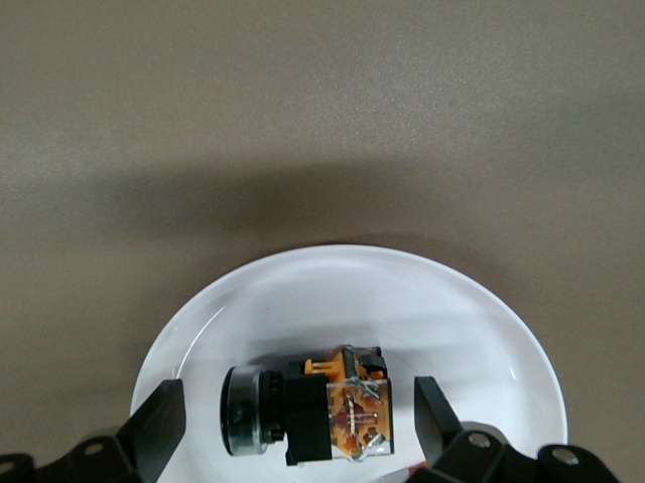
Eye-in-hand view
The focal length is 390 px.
Operator: Is the pale pink plate near column 423, row 303 rightward of where the gripper currently is?
Robot: Yes
Operator: How much do the fingers need to go left or right to get in line with the orange switch near column 313, row 408?
Robot: 0.7 cm right
Operator: Where along the depth axis is the pale pink plate near column 423, row 303, counting from the camera?
Robot: 16.2 cm
